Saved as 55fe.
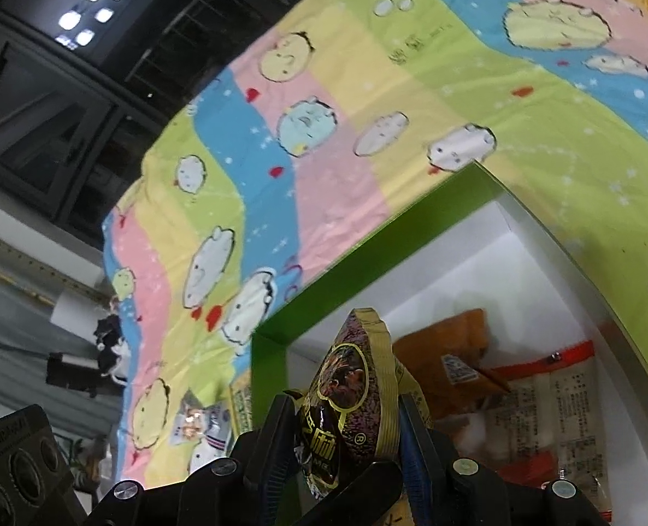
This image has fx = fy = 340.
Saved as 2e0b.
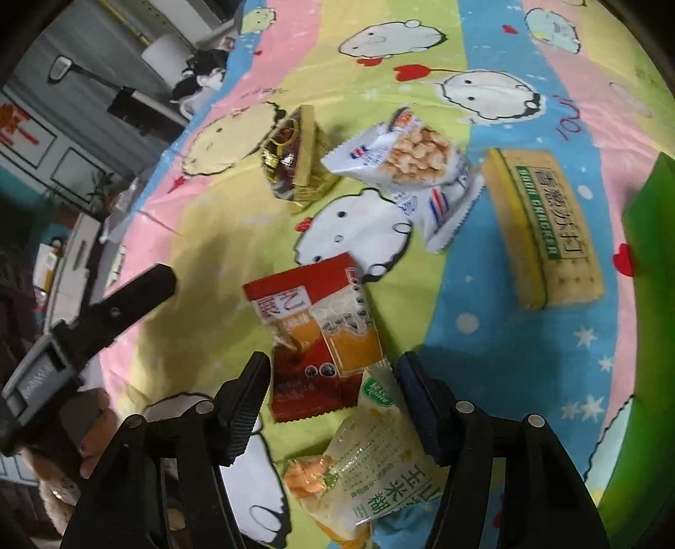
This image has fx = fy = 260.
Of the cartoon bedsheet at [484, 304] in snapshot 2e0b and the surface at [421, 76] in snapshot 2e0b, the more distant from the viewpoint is the surface at [421, 76] in snapshot 2e0b.
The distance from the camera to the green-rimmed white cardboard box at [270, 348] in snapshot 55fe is 24.7 cm.
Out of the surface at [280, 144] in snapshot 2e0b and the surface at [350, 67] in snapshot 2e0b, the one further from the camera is the surface at [350, 67] in snapshot 2e0b.
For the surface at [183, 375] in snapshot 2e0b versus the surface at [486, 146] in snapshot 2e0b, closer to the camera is the surface at [486, 146] in snapshot 2e0b.
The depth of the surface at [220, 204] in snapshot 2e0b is 21.5 cm.
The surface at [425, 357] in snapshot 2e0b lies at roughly 11.9 cm from the camera.
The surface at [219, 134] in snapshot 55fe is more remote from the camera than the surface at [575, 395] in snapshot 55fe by 45.3 cm.
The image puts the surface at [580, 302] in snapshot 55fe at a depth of 12.2 cm.
